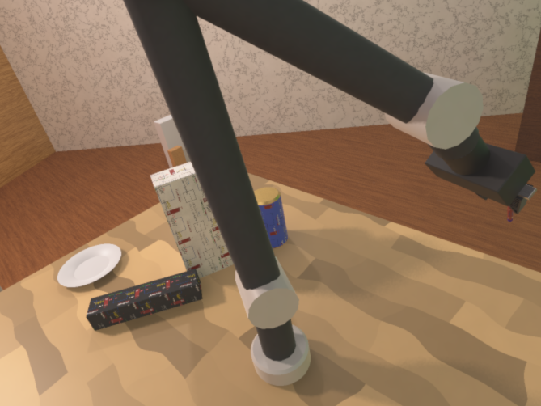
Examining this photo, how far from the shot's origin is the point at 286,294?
0.440 metres

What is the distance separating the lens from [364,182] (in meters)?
2.450

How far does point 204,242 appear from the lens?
704mm

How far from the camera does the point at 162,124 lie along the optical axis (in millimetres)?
2785

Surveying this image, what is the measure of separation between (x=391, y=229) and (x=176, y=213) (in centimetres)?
44.9

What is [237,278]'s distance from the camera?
0.482 meters

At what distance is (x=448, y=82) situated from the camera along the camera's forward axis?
35.0cm

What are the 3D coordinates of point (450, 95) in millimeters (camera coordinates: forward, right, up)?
(345, 171, 103)

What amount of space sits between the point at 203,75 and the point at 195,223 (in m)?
0.411

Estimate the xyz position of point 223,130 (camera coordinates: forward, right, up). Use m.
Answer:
(0.332, -0.044, 0.067)

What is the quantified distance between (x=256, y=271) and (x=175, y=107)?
20.9 centimetres

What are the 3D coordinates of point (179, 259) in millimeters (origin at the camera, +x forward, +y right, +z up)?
(804, -204, -127)

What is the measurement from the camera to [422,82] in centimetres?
35.1

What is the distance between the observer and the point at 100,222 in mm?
2576

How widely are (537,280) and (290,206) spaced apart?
1.671ft

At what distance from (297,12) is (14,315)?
810mm

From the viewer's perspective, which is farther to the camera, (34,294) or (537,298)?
(34,294)

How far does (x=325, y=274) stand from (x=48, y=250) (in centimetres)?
233.3

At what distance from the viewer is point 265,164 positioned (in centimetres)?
292.7
